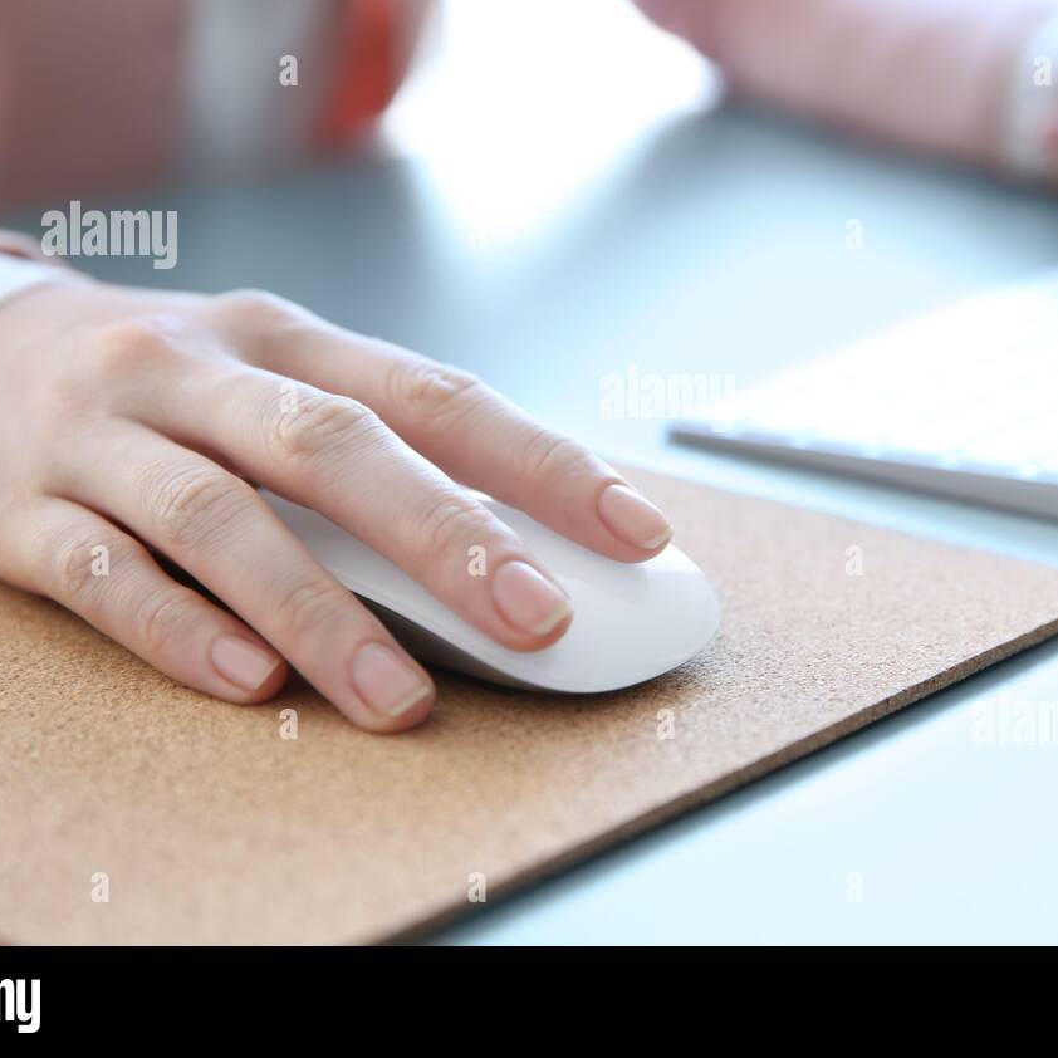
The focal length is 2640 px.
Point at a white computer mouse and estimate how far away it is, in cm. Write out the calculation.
Position in the image: (597, 589)
Edge pixels: (268, 501), (711, 635)
Size in the image = sqrt((711 - 268)^2 + (635 - 501)^2) = 463 px
Actual size: about 8.4 cm
Depth = focal length * actual size / size in the image = 2640 * 8.4 / 463 = 47.9 cm
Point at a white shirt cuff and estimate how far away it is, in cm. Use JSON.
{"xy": [1047, 84], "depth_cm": 81.3}
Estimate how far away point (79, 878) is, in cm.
42.3
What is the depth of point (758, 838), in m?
0.440
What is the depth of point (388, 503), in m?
0.482
